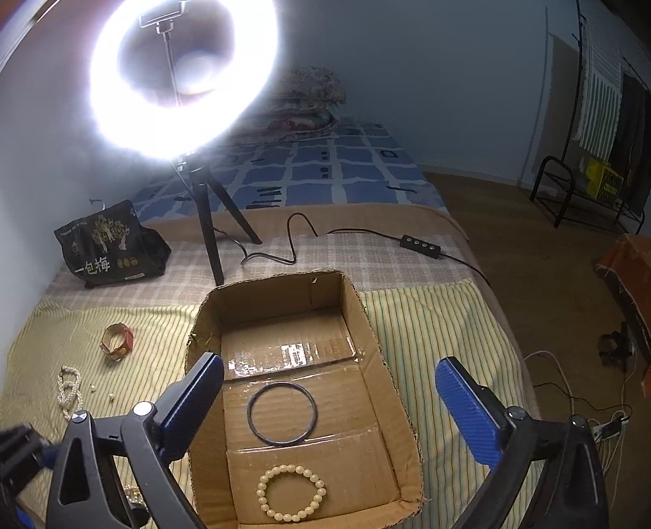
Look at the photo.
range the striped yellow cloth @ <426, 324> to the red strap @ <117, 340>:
44.8 centimeters
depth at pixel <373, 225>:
48.2 centimeters
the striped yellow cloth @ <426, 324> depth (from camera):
30.5 centimeters
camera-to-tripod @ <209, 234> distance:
36.3 centimeters
